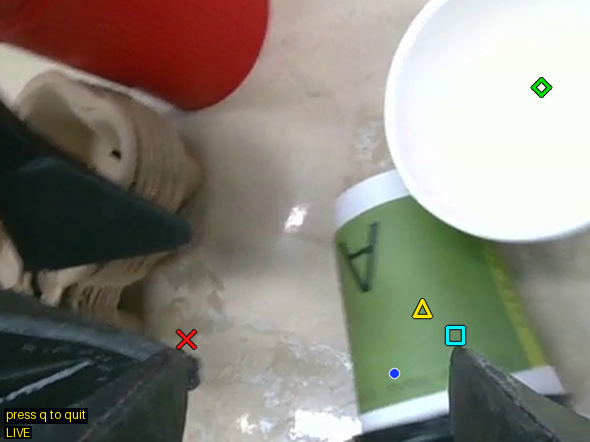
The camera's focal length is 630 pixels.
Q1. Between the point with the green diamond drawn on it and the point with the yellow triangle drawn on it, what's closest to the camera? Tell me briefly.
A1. The closer one is the point with the green diamond drawn on it.

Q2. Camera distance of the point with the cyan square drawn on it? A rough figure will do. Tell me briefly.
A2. Estimated at 0.23 m.

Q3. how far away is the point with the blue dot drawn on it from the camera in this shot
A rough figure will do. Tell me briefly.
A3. The camera is 0.23 m from the point with the blue dot drawn on it.

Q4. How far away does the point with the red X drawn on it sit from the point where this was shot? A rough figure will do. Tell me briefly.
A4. Approximately 0.39 m.

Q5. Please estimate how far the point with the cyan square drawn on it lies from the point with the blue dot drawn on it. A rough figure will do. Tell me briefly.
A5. Looks like 0.03 m.

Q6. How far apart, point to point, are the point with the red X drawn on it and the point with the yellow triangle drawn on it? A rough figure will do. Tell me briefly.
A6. Around 0.20 m.

